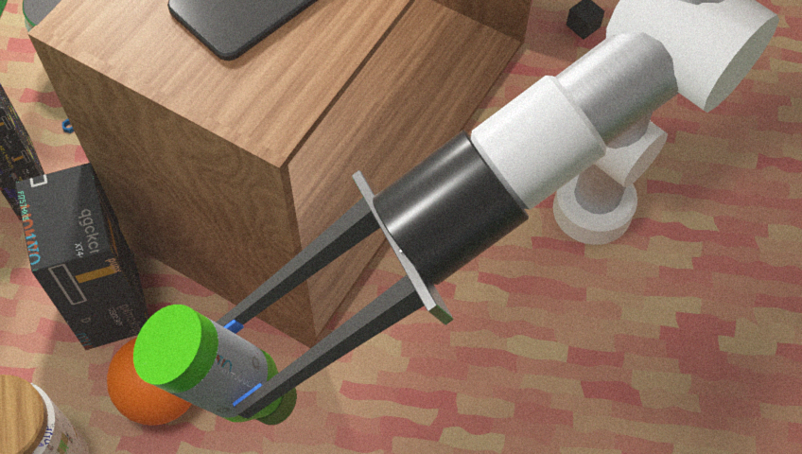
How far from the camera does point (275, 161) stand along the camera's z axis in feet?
2.210

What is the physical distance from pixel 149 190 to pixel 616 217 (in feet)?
1.413

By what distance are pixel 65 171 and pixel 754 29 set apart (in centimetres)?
56.6

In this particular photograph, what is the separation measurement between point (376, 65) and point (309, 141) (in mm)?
117

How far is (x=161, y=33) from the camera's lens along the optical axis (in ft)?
2.377

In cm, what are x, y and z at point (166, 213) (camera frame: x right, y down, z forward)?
(-19.7, -1.2, 86.5)

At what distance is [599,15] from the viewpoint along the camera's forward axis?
1.104 metres

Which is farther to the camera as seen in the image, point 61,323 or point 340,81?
point 61,323

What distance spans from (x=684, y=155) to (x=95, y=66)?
23.86 inches

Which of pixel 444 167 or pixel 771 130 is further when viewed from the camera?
pixel 771 130

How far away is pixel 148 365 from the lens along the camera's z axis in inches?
21.23

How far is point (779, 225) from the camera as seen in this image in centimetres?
101.2

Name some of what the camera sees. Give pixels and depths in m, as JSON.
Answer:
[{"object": "box", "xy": [82, 255], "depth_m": 0.807}, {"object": "cube", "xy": [584, 18], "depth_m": 1.102}]

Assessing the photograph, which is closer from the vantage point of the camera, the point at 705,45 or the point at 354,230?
the point at 705,45

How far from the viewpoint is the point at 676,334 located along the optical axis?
0.956 m

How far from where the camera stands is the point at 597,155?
0.533m

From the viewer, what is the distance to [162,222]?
0.892m

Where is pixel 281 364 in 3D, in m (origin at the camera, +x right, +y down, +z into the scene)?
(-0.109, 0.125, 0.938)
